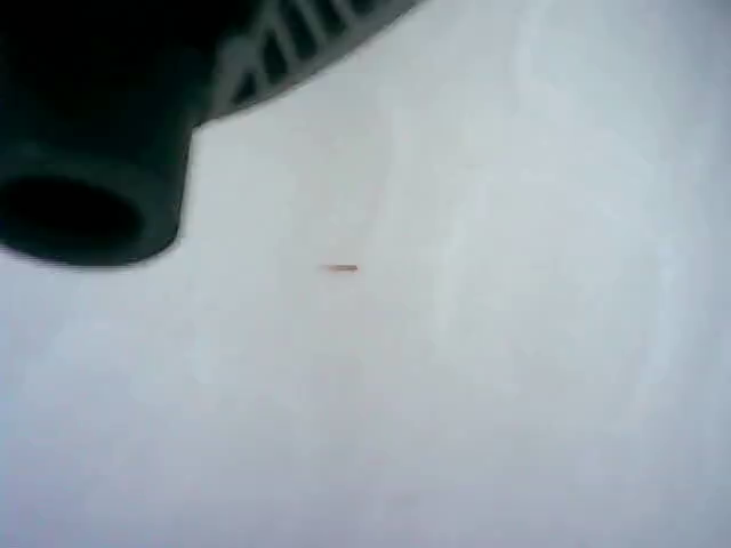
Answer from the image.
[INFO] larger camera distance the spot at pixel (652, 526) or the spot at pixel (723, 199): The spot at pixel (652, 526)
[INFO] farther one between the spot at pixel (639, 489) and the spot at pixel (723, 194): The spot at pixel (639, 489)
[INFO] the spot at pixel (626, 30) or the spot at pixel (593, 505) farther away: The spot at pixel (593, 505)
[INFO] the spot at pixel (402, 315) depth: 24.7 cm
[INFO] Euclidean distance the spot at pixel (593, 505) to the spot at pixel (639, 489): 2.4 cm
